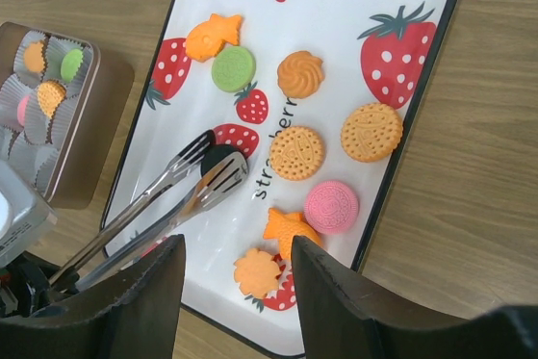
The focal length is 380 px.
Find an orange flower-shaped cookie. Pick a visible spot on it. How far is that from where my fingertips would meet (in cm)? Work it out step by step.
Where the fingertips would meet: pixel (234, 247), depth ≈ 14.9 cm
Orange flower-shaped cookie: pixel (257, 271), depth ≈ 32.4 cm
Ahead = object depth - fingertip depth = 32.4 - 14.9 = 17.5 cm
Right of the fingertips ≈ 1.8 cm
Down from the fingertips ≈ 4.1 cm
Distance = sqrt(ahead^2 + right^2 + down^2) = sqrt(17.5^2 + 1.8^2 + 4.1^2) = 18.1 cm
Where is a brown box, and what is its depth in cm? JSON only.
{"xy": [105, 90], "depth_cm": 39.7}
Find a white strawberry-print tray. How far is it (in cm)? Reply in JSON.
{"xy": [317, 12], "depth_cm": 33.2}
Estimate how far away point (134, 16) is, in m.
0.432
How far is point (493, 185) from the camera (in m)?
0.269
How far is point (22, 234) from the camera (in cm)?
19.6
